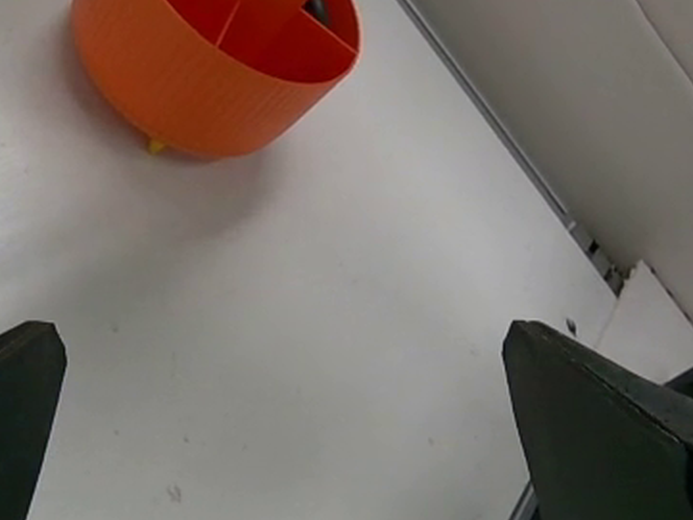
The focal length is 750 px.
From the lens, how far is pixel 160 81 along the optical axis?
0.375 meters

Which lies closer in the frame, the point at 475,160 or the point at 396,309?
the point at 396,309

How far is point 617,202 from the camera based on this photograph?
744mm

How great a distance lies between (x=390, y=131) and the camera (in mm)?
591

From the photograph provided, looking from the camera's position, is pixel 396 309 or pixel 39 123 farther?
pixel 396 309

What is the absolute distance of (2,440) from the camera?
0.392 feet

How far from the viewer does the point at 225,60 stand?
0.358 meters

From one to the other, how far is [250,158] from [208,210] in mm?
59

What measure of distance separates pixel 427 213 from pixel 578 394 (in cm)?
46.2

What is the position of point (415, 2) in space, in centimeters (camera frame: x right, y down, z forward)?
(6.8, -25.6, 74.9)

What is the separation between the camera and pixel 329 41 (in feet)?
1.366

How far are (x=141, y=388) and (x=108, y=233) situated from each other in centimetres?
8.3

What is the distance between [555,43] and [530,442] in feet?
2.067

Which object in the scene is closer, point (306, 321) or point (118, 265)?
point (118, 265)

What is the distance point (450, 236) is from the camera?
22.72 inches

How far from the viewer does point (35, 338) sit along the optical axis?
0.441 feet

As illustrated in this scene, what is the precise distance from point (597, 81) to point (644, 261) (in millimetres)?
185

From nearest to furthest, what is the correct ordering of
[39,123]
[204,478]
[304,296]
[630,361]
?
[204,478] < [39,123] < [304,296] < [630,361]

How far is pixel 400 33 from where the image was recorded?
67.5cm

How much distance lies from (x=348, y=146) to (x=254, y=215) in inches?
4.81

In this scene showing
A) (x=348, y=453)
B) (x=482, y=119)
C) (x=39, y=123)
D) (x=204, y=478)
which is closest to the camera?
(x=204, y=478)

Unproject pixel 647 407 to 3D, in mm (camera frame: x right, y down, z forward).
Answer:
(39, 19, 98)

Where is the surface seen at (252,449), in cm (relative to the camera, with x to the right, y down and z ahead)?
(-4.8, 9.6, 37.9)
